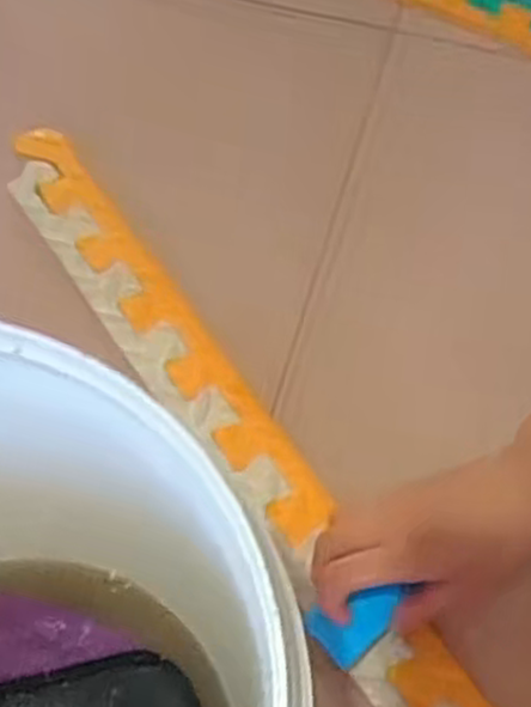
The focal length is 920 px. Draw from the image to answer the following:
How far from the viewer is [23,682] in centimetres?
46.1

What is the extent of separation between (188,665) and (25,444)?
0.161 m

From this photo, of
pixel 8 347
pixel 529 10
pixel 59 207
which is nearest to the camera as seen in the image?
pixel 8 347

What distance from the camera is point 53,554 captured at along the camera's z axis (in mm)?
483

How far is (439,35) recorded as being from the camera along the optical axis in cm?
77.8

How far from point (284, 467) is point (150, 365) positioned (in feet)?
0.376

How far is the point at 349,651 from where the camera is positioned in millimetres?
487

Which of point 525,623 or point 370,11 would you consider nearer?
point 525,623

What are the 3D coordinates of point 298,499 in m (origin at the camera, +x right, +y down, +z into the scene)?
(0.020, 0.088, 0.551)

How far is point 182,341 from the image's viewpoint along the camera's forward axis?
24.05 inches

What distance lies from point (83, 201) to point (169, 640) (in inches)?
13.25

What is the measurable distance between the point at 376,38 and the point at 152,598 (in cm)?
51.3

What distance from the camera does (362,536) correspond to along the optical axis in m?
0.473

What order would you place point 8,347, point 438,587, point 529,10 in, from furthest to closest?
1. point 529,10
2. point 438,587
3. point 8,347

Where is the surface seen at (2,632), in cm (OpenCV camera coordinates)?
(-13.6, 14.4, 47.0)

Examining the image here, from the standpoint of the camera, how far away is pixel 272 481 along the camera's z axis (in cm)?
56.1

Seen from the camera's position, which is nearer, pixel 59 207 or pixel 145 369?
pixel 145 369

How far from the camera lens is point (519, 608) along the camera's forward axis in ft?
2.046

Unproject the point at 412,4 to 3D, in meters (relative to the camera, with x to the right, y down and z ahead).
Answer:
(0.123, -0.291, 0.791)

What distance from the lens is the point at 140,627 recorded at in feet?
1.566

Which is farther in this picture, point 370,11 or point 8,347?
point 370,11

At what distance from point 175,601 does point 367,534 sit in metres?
0.107

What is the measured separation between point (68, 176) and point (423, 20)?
32.9cm
